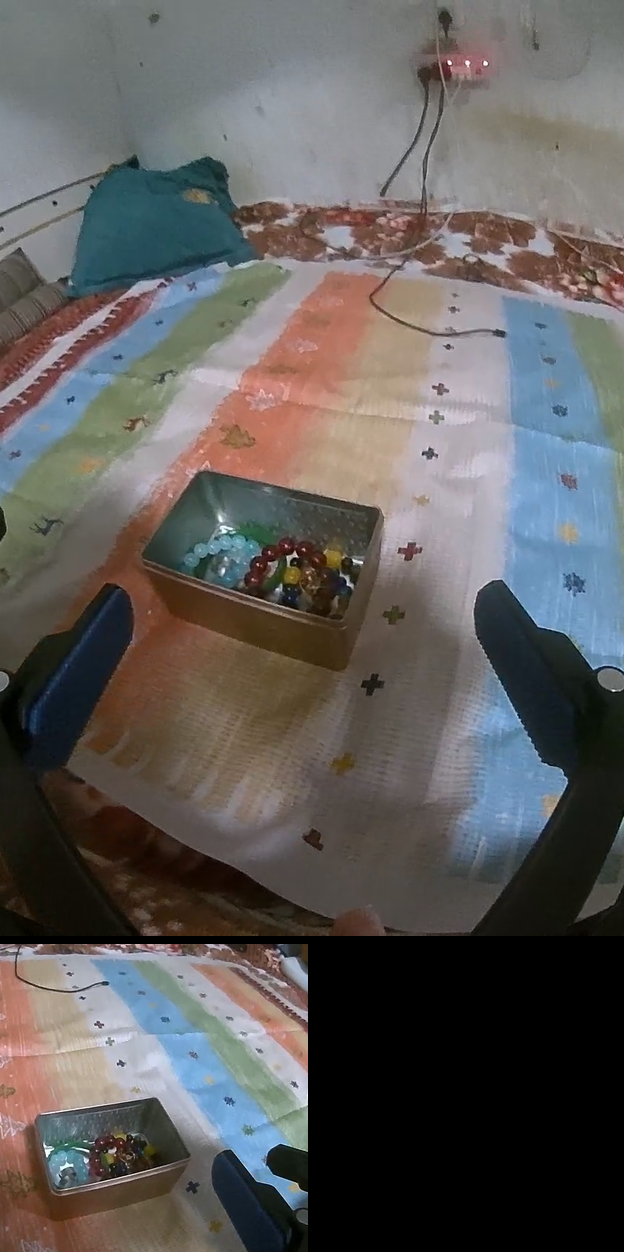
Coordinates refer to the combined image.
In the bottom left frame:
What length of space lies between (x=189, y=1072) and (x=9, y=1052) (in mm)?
296

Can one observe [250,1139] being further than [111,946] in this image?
No

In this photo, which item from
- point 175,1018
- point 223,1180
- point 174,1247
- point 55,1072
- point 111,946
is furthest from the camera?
point 111,946

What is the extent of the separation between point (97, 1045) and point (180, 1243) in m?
0.340

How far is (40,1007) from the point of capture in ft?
1.743

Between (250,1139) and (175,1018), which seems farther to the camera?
(175,1018)

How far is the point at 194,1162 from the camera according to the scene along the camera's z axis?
36.7cm

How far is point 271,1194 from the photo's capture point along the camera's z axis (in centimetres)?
8.8

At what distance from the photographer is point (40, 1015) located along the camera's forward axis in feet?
1.678

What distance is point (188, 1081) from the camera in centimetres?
48.0

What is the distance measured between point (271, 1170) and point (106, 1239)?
0.633 ft

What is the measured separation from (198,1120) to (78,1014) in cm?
30.9

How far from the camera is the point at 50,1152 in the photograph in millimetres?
320

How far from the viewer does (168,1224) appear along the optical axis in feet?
0.980

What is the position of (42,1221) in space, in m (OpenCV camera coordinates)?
(-0.105, 0.127, 0.264)

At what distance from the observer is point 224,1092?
48.3 centimetres

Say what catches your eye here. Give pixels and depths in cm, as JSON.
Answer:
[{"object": "tin", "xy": [115, 1188], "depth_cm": 26.3}, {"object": "striped cloth", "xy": [38, 1053], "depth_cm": 43.7}]

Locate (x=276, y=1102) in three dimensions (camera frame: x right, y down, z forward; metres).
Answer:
(0.221, 0.012, 0.500)
